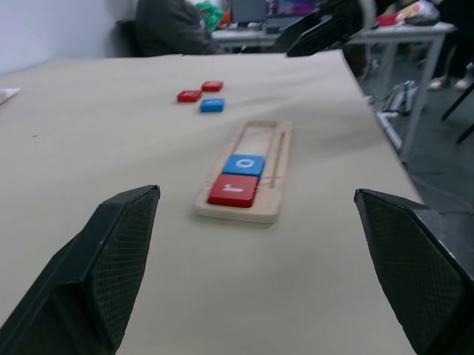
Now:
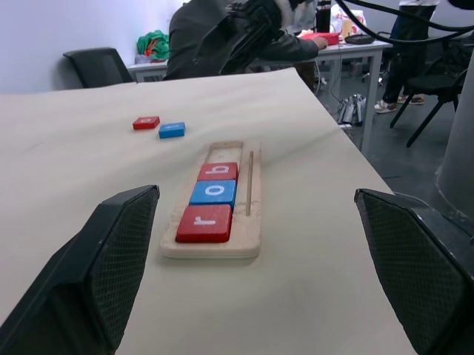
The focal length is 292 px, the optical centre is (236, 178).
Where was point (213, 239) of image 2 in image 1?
[238, 204]
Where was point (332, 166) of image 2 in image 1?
[359, 153]
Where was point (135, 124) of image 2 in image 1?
[178, 96]
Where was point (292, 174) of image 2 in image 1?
[318, 157]
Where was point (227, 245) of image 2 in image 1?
[250, 210]
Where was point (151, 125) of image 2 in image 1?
[193, 98]
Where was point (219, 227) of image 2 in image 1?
[245, 194]
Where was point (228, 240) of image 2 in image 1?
[251, 206]
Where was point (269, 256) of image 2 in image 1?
[285, 224]
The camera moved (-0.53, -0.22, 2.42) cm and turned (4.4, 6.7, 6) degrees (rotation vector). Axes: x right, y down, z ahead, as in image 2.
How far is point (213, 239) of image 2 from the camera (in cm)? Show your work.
In image 1: (238, 204)
Lens distortion: small
Corrected for the turn = (238, 204) rotated by (-4.4, -6.7, -6) degrees = (208, 228)
Disparity in y = 228 - 239 = -11 px
Pixels from centre = 228 - 178 = 50 px
Depth = (focal length · move down - pixels from centre · move ahead) / disparity = (292 · (-0.22) - 50 · 2.42) / (-11) = (-64.24 - 121) / (-11) = -185.24 / (-11) = 16.8 cm
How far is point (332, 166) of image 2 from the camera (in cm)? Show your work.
In image 1: (359, 153)
Lens distortion: small
Corrected for the turn = (359, 153) rotated by (-4.4, -6.7, -6) degrees = (318, 166)
Disparity in x = 318 - 332 = -14 px
Pixels from centre = 318 - 236 = 82 px
Depth = (focal length · move right - pixels from centre · move ahead) / disparity = (292 · (-0.53) - 82 · 2.42) / (-14) = (-154.76 - 198.44) / (-14) = -353.2 / (-14) = 25.2 cm
